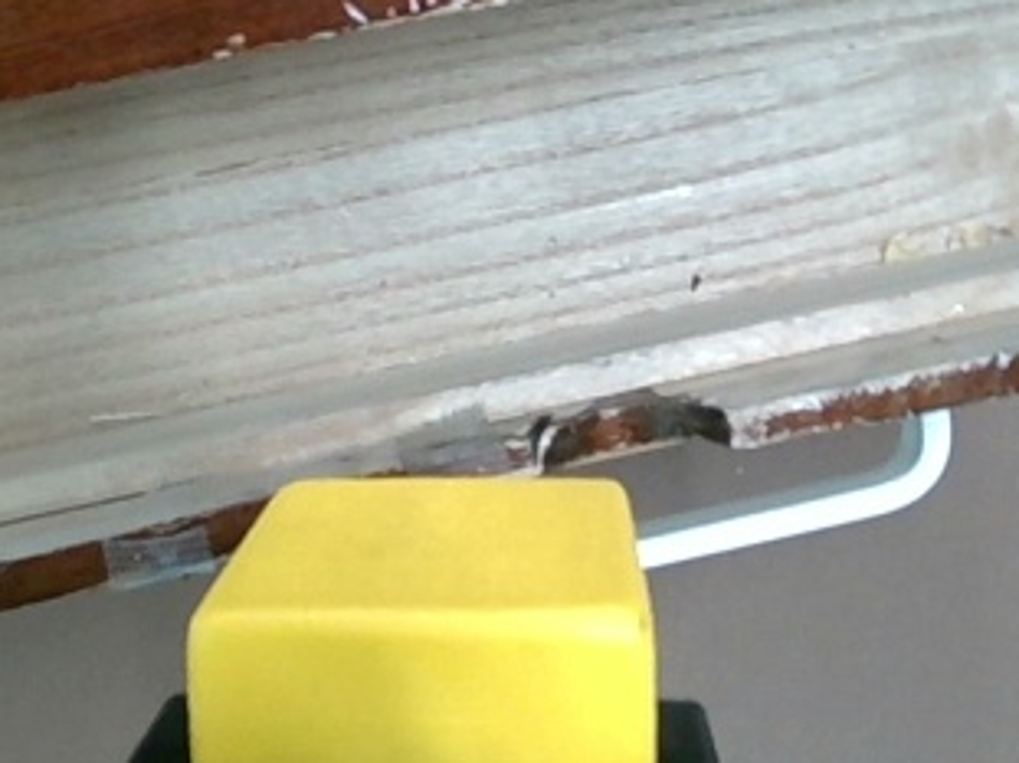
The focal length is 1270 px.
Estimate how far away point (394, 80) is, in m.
0.303
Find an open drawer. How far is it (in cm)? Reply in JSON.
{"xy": [519, 273], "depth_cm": 31.1}
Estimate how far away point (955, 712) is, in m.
0.465
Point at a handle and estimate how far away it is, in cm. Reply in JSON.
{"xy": [797, 505], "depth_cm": 34.6}
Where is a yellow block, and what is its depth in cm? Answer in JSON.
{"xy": [424, 748], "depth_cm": 13.4}
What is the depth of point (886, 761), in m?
0.463
